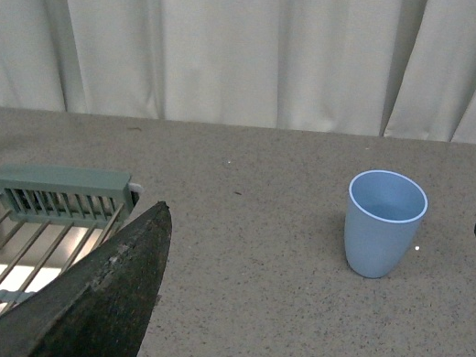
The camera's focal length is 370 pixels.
Prompt: How far does the grey-green slatted rack lie from the point of view of this shot?
Response: about 50.9 centimeters

Prompt: How far does the blue cup lie from the point of view of this shot?
Response: about 34.1 centimeters

Prompt: Check the length of the blue cup.
Response: about 11.8 centimeters

Prompt: Not the length, the width: how wide is the blue cup?
Response: about 7.1 centimeters

